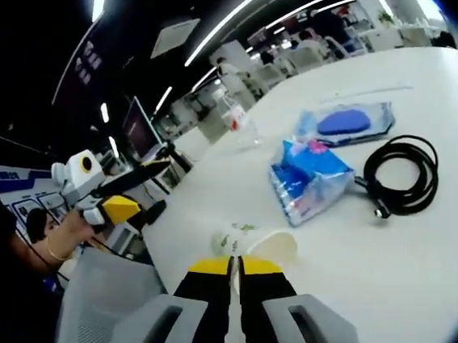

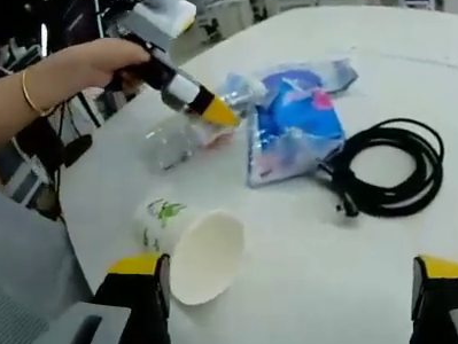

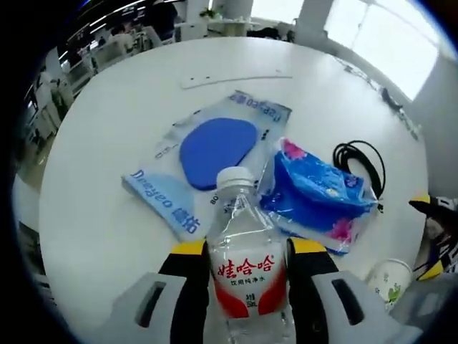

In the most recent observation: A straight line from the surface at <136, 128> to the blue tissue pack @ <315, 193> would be 261 millimeters long.
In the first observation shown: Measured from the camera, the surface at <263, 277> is 73 millimeters away.
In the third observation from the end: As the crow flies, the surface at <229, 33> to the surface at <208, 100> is 2552 millimeters.
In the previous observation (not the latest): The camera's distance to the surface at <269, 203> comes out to 221 millimeters.
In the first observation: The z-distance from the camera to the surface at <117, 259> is 254 millimeters.
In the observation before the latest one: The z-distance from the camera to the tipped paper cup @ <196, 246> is 152 millimeters.
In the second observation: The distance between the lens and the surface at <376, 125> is 218 millimeters.
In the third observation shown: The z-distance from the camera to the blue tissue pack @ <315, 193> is 138 millimeters.
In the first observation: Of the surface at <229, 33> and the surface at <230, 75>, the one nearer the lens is the surface at <230, 75>.
